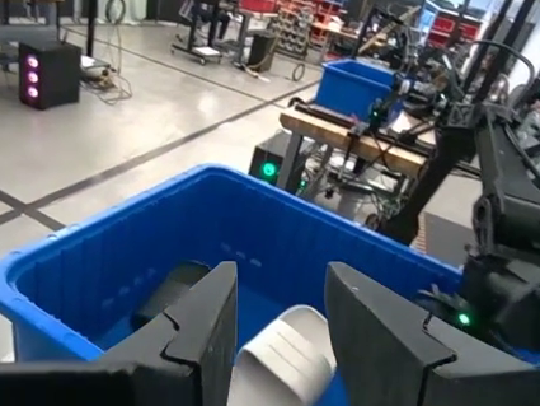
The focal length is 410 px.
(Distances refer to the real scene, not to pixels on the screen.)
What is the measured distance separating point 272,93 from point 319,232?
4.907m

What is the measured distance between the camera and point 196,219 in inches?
28.27

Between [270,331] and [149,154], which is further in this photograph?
[149,154]

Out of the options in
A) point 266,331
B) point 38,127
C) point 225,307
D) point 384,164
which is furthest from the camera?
point 38,127

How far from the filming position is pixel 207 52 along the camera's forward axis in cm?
570.2

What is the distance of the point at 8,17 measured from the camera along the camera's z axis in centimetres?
319.5

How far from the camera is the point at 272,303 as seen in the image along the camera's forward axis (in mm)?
744

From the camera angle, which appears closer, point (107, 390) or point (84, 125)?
point (107, 390)

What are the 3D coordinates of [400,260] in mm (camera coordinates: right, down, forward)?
(201, 88, 641)

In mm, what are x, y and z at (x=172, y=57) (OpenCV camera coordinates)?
(-1317, -1938, 5490)

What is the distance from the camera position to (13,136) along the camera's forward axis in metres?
2.778

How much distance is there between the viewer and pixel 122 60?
4864 millimetres

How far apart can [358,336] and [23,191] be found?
8.625 ft

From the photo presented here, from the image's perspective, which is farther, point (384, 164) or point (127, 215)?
point (384, 164)

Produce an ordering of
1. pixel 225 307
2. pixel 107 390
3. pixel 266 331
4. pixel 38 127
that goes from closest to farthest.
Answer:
pixel 107 390, pixel 225 307, pixel 266 331, pixel 38 127

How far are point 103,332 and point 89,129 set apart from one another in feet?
9.789

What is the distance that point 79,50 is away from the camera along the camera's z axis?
3.372 meters

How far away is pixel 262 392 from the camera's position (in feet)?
1.557

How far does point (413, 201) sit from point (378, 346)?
29.29 inches

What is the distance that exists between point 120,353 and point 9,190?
2.633m

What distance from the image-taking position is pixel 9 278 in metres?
0.378

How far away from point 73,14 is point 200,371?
16.912ft

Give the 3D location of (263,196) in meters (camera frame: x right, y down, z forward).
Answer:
(-0.012, -0.010, 0.687)
